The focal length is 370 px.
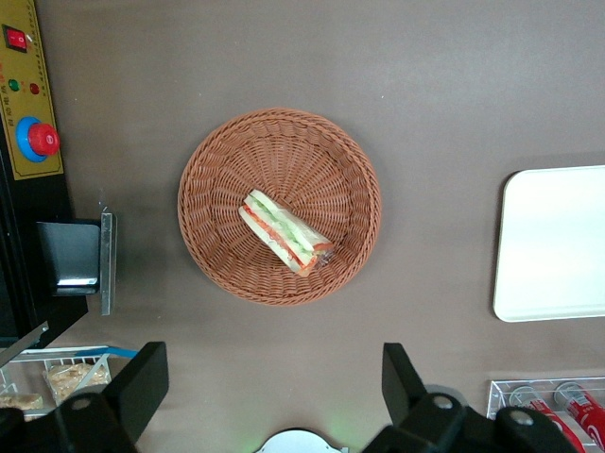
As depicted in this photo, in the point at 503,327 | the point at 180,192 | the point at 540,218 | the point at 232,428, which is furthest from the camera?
the point at 232,428

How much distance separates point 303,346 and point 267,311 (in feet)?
0.31

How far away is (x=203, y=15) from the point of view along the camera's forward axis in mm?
506

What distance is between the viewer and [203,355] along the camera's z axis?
0.66m

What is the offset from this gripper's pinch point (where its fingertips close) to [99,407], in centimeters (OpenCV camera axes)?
(-4.6, -0.3, -6.1)

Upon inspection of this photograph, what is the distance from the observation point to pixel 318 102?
539 millimetres

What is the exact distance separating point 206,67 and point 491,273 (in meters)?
0.56

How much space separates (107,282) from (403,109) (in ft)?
1.64

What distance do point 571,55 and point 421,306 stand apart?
0.44 meters

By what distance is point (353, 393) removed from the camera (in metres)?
0.69

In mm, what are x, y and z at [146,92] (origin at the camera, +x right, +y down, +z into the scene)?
(-233, -203, 534)

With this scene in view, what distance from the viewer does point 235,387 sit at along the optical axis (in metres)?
0.68

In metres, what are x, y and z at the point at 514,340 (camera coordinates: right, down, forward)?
(0.378, 0.196, 0.656)

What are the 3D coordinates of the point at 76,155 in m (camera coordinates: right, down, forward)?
(-0.350, -0.117, 0.557)

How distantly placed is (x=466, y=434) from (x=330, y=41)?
529 millimetres

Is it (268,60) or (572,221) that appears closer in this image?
(268,60)

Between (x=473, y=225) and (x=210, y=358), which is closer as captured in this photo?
(x=473, y=225)

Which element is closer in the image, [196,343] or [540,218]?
[540,218]

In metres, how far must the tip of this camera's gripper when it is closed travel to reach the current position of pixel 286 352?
0.52

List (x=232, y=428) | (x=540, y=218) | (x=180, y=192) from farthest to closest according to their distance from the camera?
(x=232, y=428) → (x=540, y=218) → (x=180, y=192)

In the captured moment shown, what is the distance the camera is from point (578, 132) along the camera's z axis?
1.816 feet

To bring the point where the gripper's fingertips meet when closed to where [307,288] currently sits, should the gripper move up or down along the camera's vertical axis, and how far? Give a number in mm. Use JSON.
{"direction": "down", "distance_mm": 37}

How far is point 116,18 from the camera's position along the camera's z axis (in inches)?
19.93

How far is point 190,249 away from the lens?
0.54 meters

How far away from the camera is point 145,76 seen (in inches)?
20.76

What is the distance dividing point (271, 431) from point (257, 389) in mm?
102

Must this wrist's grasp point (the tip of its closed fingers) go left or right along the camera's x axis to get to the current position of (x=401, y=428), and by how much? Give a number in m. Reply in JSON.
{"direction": "right", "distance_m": 0.036}
